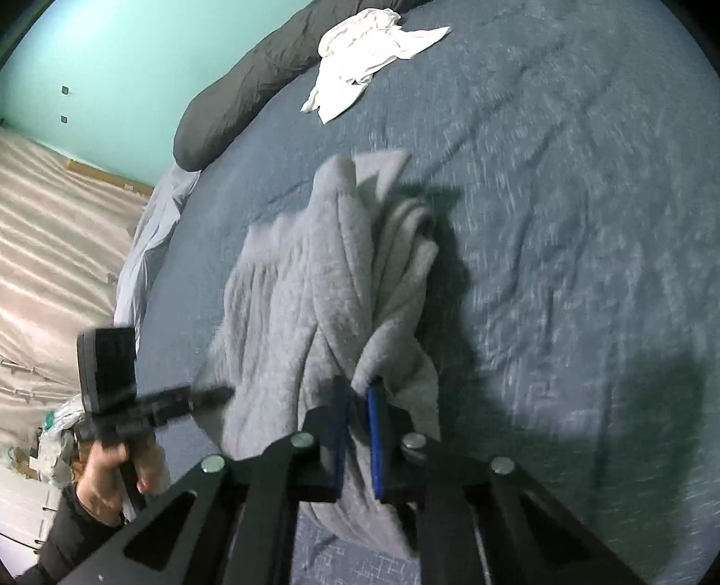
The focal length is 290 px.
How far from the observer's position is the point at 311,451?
2.85 inches

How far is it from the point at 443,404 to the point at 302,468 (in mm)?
120

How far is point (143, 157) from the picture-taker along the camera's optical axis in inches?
51.62

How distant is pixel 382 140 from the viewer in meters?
0.304

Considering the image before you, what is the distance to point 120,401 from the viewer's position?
0.638ft

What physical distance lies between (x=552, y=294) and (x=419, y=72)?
1.187ft

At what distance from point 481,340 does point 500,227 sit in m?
0.080

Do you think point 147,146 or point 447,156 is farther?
point 147,146

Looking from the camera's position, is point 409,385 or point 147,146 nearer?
point 409,385

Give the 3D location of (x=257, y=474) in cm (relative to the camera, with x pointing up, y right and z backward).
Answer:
(-4.6, -2.7, -5.9)

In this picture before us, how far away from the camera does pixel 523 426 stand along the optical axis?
12.8 cm

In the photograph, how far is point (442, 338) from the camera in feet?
0.600

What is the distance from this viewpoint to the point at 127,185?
4.805 ft

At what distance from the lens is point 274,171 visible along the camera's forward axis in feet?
1.577

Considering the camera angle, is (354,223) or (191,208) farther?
(191,208)

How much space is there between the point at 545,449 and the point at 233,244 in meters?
0.524

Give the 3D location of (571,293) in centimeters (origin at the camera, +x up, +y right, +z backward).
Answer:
(0.2, 12.6, -13.7)
